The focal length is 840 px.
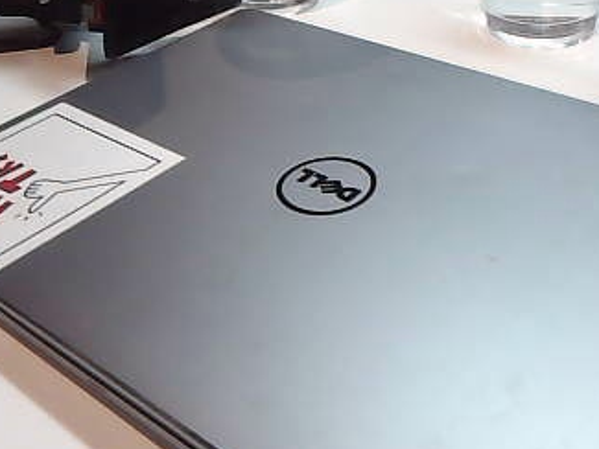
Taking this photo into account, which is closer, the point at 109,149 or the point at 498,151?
the point at 498,151

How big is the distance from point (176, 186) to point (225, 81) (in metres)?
0.089

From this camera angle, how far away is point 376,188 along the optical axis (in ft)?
1.069

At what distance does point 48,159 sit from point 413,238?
167 mm

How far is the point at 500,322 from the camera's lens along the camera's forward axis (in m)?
0.262

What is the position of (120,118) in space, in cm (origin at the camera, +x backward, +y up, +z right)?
(-39.1, 4.9, -8.2)

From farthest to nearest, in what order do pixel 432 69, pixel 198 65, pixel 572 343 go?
pixel 198 65, pixel 432 69, pixel 572 343

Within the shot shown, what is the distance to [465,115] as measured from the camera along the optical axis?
14.28 inches

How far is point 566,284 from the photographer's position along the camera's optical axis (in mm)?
273

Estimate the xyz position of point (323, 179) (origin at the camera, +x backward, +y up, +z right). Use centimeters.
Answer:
(-33.5, 1.8, 1.0)

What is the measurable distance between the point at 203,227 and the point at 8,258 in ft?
0.233

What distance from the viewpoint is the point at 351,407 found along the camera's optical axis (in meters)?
0.244

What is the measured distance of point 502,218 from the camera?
30.4 centimetres

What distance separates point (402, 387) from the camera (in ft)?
0.811

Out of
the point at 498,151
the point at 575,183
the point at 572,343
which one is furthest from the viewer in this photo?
the point at 498,151

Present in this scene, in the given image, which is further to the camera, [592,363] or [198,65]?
[198,65]

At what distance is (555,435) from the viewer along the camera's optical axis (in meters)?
0.228

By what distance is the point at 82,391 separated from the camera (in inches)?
11.44

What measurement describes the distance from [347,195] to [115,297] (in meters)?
0.094

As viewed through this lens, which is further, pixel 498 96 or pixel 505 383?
pixel 498 96

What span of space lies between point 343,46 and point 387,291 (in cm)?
18.7

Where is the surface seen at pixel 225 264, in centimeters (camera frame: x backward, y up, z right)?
(-30.1, -1.4, -2.6)

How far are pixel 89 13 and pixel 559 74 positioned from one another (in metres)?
0.256
